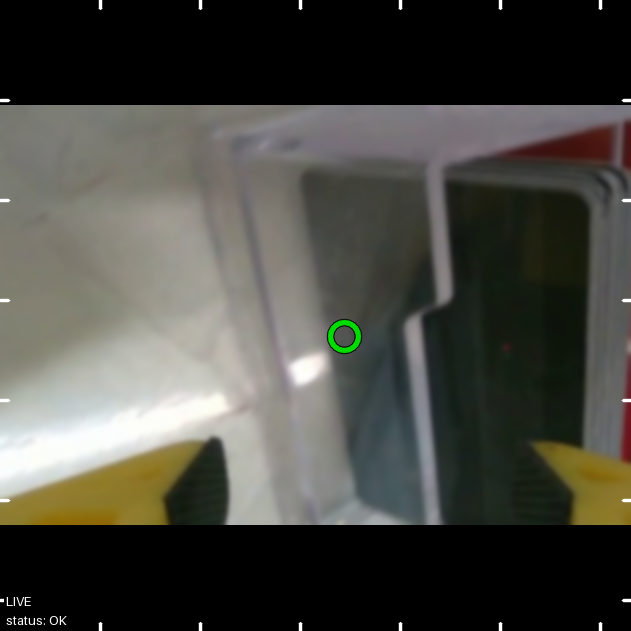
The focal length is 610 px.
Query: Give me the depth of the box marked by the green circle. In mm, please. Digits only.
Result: 134
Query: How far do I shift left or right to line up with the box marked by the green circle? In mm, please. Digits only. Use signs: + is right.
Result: -5
